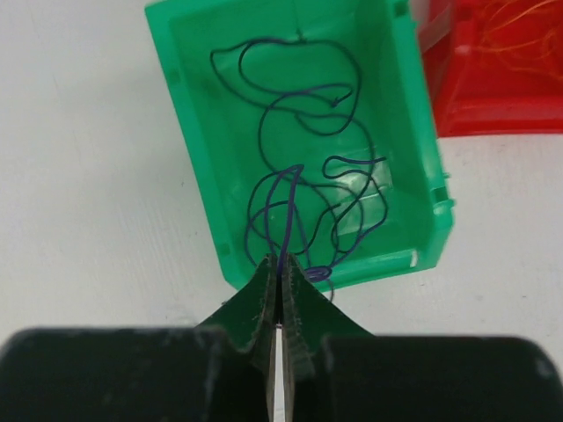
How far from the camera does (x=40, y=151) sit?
0.275 metres

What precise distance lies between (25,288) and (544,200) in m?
0.390

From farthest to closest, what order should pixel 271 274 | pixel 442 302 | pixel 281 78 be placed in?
pixel 442 302, pixel 281 78, pixel 271 274

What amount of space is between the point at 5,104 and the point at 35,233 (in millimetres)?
95

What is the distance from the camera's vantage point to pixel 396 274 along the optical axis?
23.7cm

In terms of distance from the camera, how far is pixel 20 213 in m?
0.284

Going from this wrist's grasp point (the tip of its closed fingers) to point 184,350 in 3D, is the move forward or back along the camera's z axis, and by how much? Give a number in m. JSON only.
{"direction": "back", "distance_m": 0.117}

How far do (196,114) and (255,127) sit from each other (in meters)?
0.078

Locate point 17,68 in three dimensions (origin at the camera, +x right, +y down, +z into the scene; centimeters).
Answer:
(-18.6, -10.0, 26.6)

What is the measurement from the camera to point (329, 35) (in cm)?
24.4

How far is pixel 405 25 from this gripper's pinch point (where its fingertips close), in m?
0.121

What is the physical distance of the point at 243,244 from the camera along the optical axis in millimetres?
212

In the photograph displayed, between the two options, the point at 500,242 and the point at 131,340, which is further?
the point at 500,242

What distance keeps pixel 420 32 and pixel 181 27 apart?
138 millimetres

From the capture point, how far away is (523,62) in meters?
0.237

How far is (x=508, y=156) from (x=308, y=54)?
15.3 cm

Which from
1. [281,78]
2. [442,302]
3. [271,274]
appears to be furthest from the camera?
[442,302]

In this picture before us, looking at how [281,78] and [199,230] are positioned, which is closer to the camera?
[281,78]

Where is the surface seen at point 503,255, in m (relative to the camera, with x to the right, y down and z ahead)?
(0.159, 0.032, 0.269)

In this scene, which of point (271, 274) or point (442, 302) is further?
point (442, 302)

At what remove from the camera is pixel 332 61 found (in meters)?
0.249

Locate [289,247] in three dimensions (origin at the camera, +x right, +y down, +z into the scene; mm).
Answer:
(6, 26, 274)

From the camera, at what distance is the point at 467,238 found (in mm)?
269

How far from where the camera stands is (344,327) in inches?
3.12

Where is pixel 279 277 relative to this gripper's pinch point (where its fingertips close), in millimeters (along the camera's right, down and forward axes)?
(0, 1, -33)

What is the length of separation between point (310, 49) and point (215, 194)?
0.123 m

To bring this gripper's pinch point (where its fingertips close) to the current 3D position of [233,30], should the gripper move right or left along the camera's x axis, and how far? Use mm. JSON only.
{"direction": "left", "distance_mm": 26}
